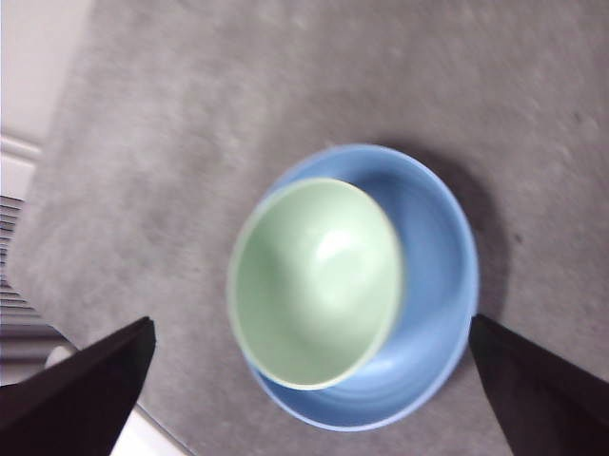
Input: In 3D, how far are the fingertips from the bowl seen at (x=314, y=286)? Use centimeters. Digits only.
Output: 21.9
